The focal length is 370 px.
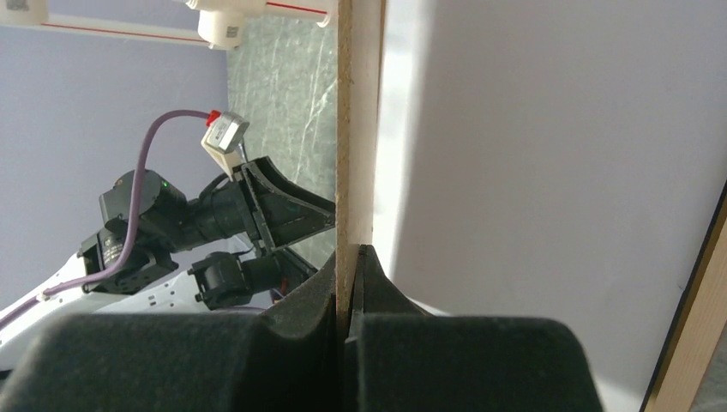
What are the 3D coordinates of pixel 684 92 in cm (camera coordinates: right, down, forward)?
(18.3, -6.5, 21.4)

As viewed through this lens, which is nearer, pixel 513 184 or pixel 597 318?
pixel 597 318

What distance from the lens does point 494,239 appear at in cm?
32.8

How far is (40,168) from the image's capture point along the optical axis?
26.02 inches

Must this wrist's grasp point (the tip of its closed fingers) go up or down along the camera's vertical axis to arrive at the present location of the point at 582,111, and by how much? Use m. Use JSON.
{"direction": "up", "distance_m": 0.084}

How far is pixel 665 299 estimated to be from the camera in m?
0.234

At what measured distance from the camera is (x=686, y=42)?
210 millimetres

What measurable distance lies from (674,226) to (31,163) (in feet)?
2.946

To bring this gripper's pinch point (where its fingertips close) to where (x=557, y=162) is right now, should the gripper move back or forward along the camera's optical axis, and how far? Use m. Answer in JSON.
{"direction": "forward", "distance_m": 0.126}

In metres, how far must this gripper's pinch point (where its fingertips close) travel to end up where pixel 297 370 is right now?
0.100

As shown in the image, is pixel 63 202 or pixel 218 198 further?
pixel 63 202

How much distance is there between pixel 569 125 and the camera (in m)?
0.266

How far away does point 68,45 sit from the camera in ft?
2.101

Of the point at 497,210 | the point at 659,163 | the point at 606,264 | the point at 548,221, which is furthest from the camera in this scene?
the point at 497,210

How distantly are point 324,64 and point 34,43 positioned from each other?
0.518m

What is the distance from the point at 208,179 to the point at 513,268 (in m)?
0.734

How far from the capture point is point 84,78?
2.185 ft

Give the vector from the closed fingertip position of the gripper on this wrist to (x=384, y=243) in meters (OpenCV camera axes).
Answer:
(0.023, 0.028, 0.300)

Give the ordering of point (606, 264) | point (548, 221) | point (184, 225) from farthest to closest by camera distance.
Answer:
point (184, 225) → point (548, 221) → point (606, 264)

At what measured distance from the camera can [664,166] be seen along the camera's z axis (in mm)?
225

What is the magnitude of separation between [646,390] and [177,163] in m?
0.846

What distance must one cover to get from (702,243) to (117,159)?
2.859 feet

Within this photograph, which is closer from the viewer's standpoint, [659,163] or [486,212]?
[659,163]

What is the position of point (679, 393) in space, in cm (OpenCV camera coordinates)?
(19.8, 12.1, 23.6)

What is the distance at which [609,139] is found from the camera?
0.809 ft

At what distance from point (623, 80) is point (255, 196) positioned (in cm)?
34.1

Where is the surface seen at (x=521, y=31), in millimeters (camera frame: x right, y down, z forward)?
(116, -133, 283)
